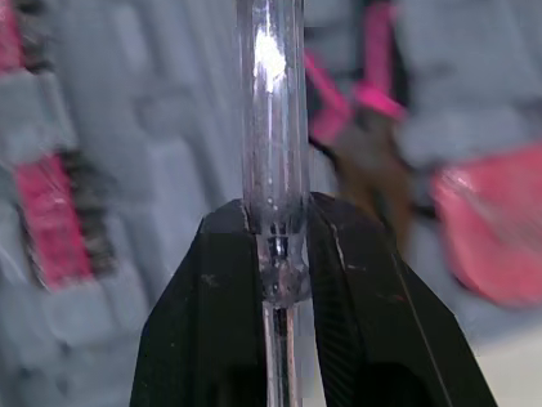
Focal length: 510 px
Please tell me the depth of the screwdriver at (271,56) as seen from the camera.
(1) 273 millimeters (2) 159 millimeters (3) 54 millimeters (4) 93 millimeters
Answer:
4
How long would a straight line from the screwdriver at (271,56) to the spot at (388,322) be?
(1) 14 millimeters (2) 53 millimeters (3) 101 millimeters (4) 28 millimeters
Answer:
2
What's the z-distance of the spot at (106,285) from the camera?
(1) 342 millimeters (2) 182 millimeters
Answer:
2
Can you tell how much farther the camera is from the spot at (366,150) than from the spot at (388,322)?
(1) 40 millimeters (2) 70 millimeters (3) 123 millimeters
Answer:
3
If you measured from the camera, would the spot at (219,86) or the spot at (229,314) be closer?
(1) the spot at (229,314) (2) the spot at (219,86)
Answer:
1
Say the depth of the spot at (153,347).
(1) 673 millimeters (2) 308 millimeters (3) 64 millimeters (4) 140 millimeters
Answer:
3
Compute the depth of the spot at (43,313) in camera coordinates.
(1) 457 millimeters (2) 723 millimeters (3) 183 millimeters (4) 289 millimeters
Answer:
3
